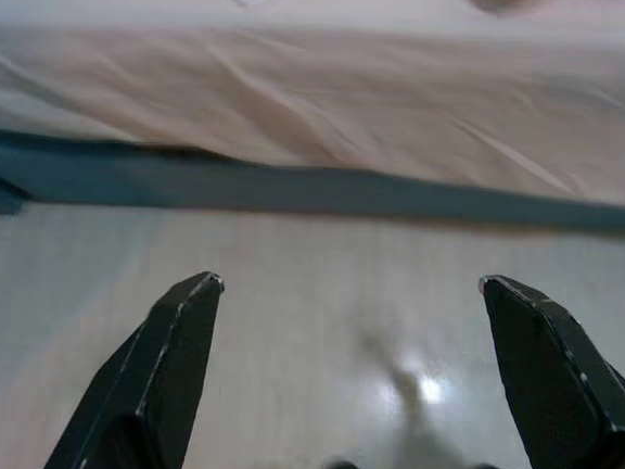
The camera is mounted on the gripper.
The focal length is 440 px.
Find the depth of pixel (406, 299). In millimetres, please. about 754 millimetres
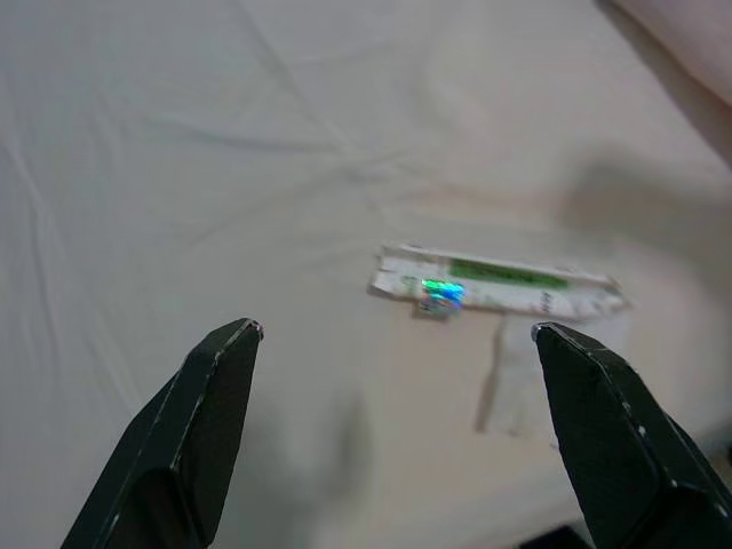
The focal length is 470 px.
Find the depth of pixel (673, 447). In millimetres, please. about 68 millimetres
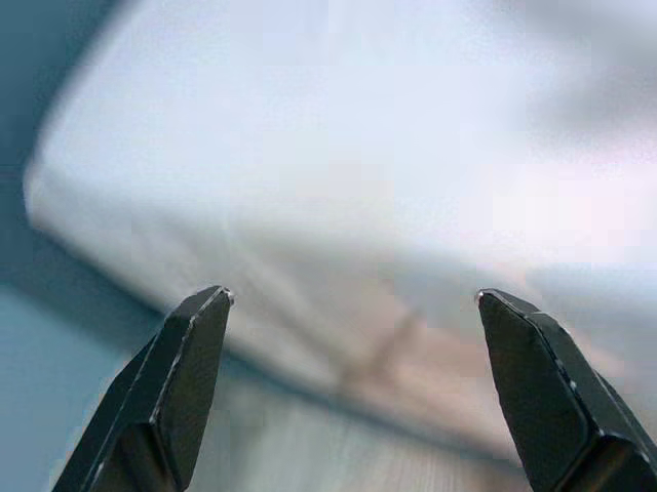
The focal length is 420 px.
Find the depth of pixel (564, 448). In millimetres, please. about 72 millimetres
